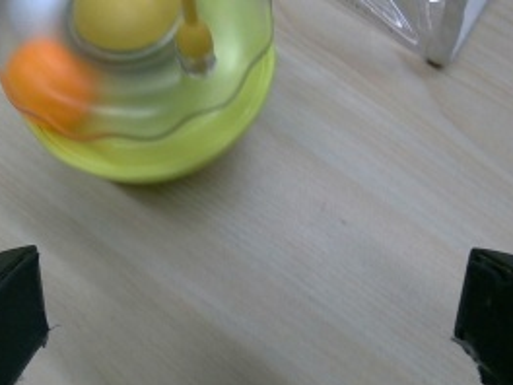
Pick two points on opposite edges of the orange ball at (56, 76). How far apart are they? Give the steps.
Actual size ≈ 2.2 cm
Opposite edges: (26, 113), (73, 56)
Size in the image = sqrt((73 - 26)^2 + (113 - 56)^2) = 74 px
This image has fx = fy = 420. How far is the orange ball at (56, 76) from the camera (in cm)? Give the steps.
Depth = focal length * actual size / size in the image = 420 * 2.2 / 74 = 12.5 cm
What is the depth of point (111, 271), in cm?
15.8
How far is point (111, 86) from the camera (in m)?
0.126
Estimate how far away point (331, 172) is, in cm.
17.4
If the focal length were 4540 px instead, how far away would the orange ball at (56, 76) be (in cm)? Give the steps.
Depth = focal length * actual size / size in the image = 4540 * 2.2 / 74 = 135.0 cm
